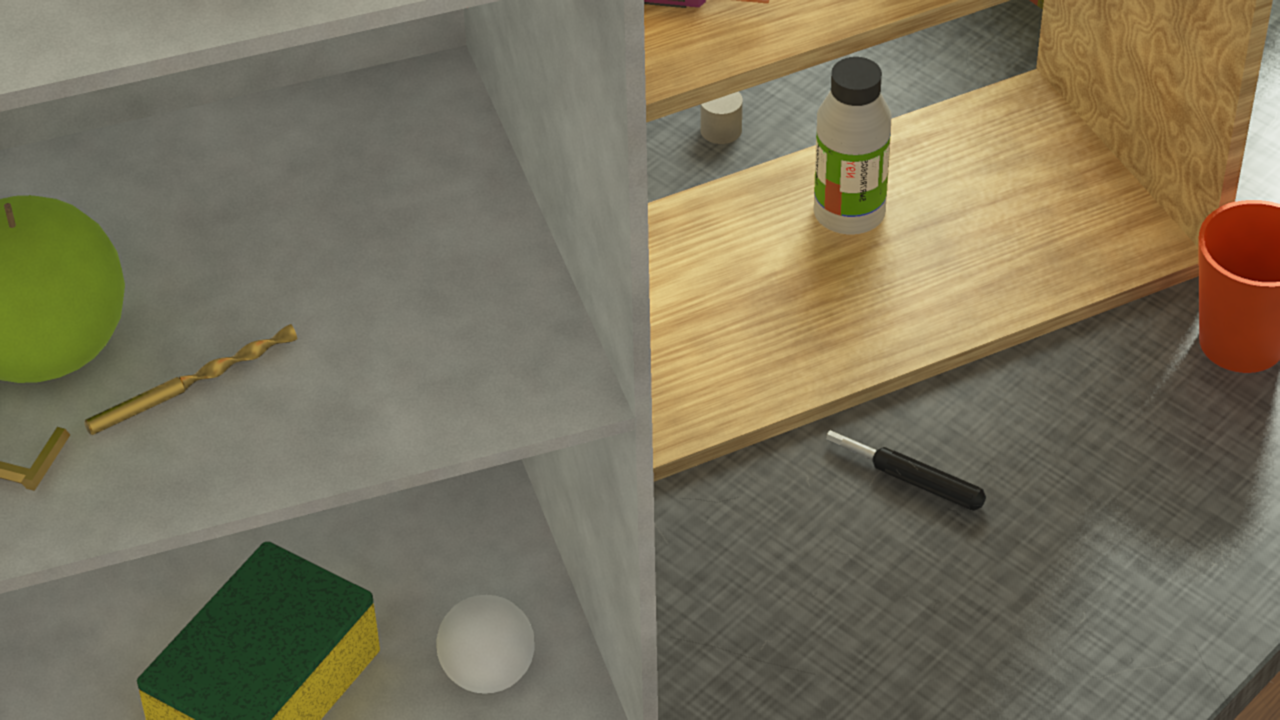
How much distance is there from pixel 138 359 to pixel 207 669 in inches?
6.97

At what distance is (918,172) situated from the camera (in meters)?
1.775

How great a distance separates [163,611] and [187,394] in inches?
9.17

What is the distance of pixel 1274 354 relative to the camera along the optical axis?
165.9cm

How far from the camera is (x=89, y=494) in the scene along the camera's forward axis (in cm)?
103.0

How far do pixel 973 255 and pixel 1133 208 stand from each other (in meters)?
0.110

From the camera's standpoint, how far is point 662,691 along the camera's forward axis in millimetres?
1512

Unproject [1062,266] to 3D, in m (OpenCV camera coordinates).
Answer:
(0.258, -0.057, 1.715)

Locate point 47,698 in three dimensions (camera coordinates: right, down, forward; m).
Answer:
(-0.261, 0.149, 1.237)

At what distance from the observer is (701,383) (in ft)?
5.420

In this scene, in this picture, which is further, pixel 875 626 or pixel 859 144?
pixel 859 144

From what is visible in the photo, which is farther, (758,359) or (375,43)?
(758,359)

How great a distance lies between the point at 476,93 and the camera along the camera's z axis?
118.1cm

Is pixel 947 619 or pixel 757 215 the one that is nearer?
pixel 947 619

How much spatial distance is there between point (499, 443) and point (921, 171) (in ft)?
2.563

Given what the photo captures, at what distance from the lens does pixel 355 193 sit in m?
1.139

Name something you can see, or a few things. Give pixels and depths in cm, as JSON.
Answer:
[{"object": "bottle", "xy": [852, 149], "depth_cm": 168.6}, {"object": "cylinder", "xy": [722, 119], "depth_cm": 179.9}]

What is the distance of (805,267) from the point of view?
67.62 inches
